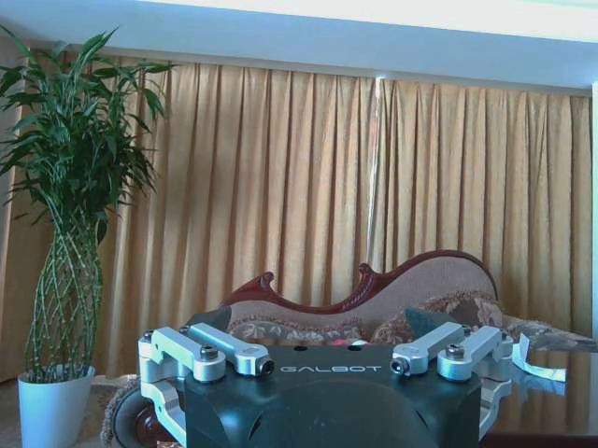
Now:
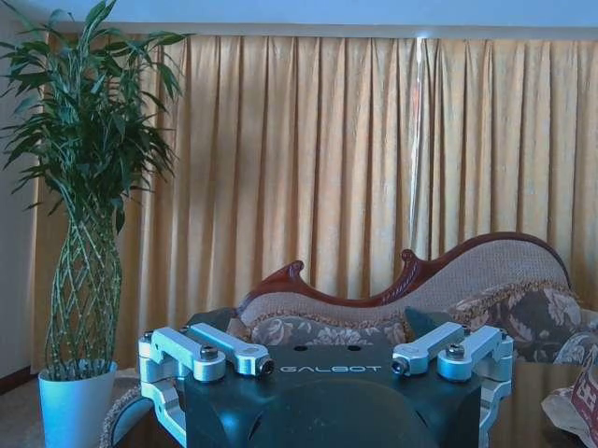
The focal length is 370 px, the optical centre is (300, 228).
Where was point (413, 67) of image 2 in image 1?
[372, 103]
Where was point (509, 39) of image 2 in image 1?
[452, 85]
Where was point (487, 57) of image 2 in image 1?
[434, 98]
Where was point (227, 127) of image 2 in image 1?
[204, 147]
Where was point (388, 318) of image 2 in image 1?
[347, 323]
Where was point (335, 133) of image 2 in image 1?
[303, 158]
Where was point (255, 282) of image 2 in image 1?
[226, 291]
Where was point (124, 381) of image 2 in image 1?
[94, 387]
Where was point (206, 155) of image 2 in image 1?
[183, 172]
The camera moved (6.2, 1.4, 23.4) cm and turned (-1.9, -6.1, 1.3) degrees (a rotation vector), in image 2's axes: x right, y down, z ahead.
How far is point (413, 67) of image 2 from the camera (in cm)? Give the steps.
In image 1: (372, 103)
Lens distortion: small
Corrected for the turn = (372, 103) rotated by (1.9, 6.1, -1.3) degrees = (412, 83)
Parallax in y = 83 - 67 = 16 px
Pixels from centre = 83 - 228 = -145 px
Depth = (focal length * move down - pixels from centre * move ahead) / parallax = (370 * 1.4 - (-145) * 23.4) / 16 = (518 - (-3393)) / 16 = 3911 / 16 = 244.4 cm
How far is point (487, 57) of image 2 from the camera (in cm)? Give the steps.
In image 1: (434, 98)
Lens distortion: small
Corrected for the turn = (434, 98) rotated by (1.9, 6.1, -1.3) degrees = (479, 74)
Parallax in y = 74 - 57 = 17 px
Pixels from centre = 74 - 228 = -154 px
Depth = (focal length * move down - pixels from centre * move ahead) / parallax = (370 * 1.4 - (-154) * 23.4) / 17 = (518 - (-3603.6)) / 17 = 4121.6 / 17 = 242.4 cm
